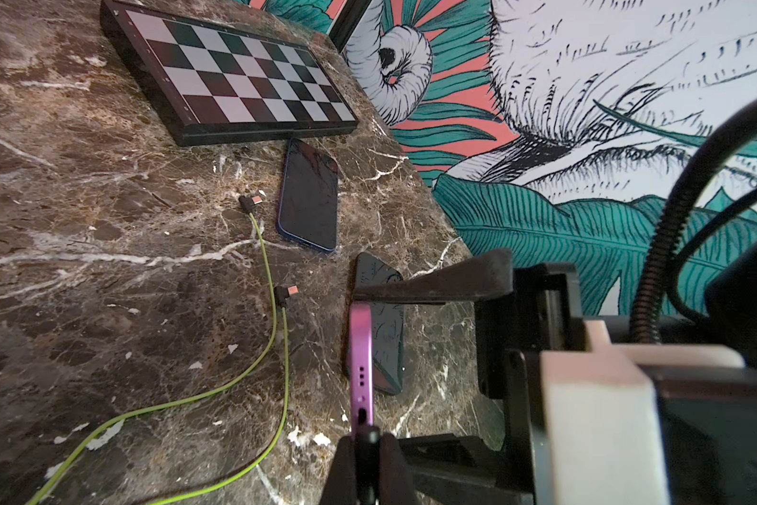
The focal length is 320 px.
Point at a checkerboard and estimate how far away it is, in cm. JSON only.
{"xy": [230, 86], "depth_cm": 34.9}
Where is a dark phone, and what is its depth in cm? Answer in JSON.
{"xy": [306, 217], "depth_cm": 36.0}
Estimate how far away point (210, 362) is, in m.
0.236
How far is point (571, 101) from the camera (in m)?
0.512
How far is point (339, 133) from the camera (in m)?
0.495
